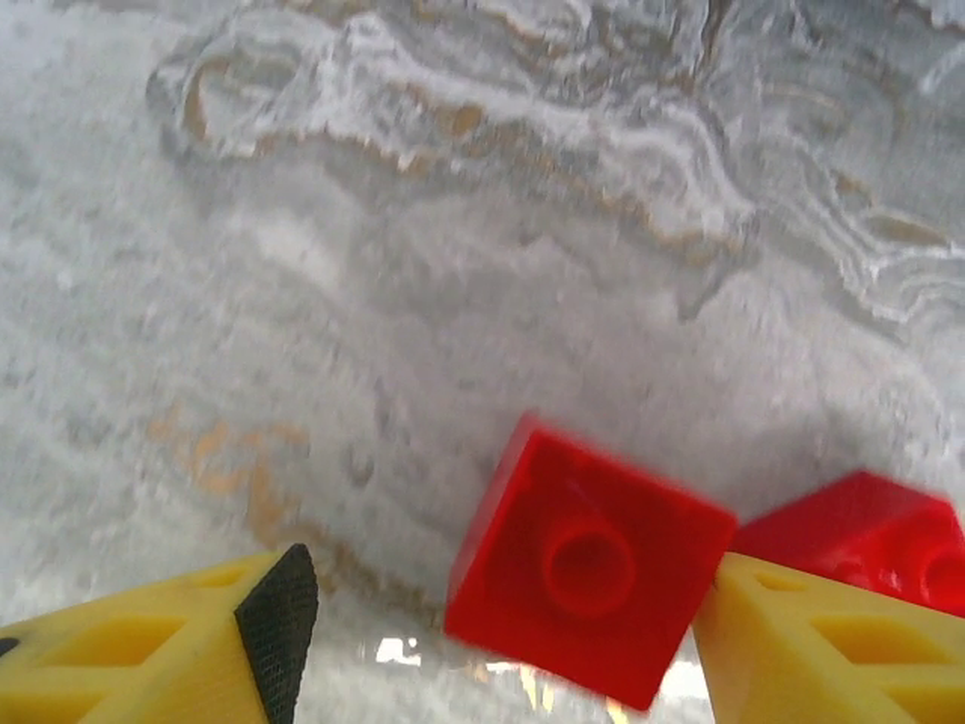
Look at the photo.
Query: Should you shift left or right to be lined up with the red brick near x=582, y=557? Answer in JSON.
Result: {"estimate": "right"}
